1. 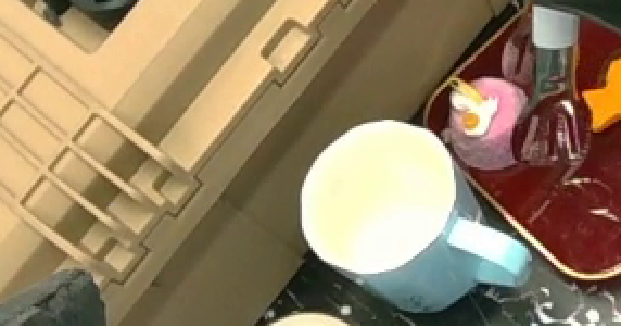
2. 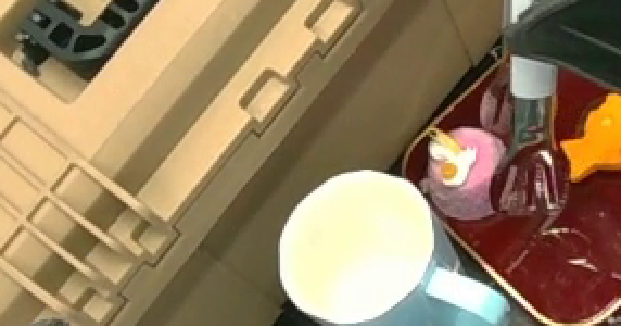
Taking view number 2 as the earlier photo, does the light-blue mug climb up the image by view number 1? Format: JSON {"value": "yes"}
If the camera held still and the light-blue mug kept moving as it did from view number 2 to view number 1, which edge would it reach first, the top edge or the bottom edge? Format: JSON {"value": "the top edge"}
